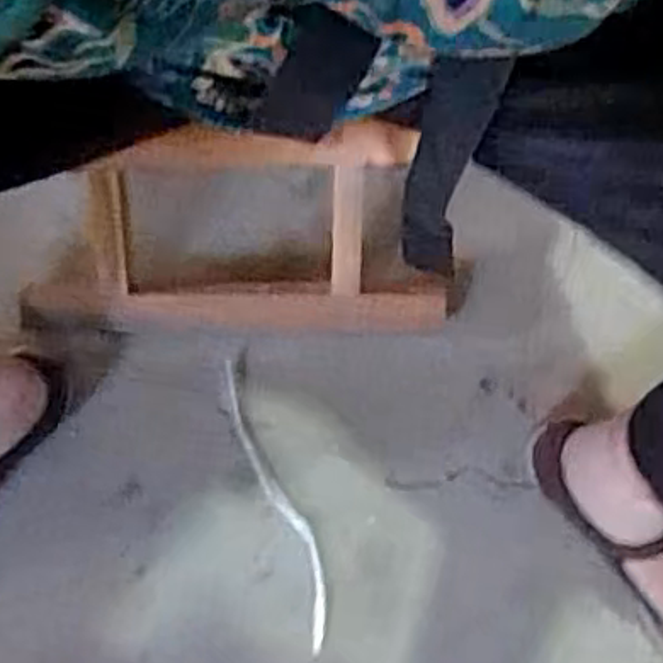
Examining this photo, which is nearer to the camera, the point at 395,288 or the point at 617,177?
the point at 617,177

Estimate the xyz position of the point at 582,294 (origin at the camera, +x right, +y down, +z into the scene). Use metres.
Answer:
(0.177, -0.024, 0.701)

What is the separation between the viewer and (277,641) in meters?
0.636

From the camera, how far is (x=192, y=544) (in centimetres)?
66.4

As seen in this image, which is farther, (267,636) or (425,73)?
(267,636)

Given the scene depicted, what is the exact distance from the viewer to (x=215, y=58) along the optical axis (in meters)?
0.400

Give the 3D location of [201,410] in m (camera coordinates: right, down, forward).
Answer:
(-0.094, 0.058, 0.691)

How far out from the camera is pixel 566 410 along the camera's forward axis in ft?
2.247

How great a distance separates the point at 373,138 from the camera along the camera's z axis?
52.3 cm

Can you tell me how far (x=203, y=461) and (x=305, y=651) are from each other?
152 mm

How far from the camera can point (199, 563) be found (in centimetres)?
65.9

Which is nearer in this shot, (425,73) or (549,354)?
(425,73)

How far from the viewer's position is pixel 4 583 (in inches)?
25.09

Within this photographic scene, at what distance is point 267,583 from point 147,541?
0.090 metres

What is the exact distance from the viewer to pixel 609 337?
2.267 ft

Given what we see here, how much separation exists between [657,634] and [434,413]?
0.211 metres

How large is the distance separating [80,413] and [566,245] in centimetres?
36.8

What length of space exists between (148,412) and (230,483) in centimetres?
7.9

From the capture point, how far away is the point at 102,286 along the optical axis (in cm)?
67.8

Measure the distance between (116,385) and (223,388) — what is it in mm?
77

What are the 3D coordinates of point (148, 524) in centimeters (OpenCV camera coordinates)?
(-12.9, 13.7, 66.6)
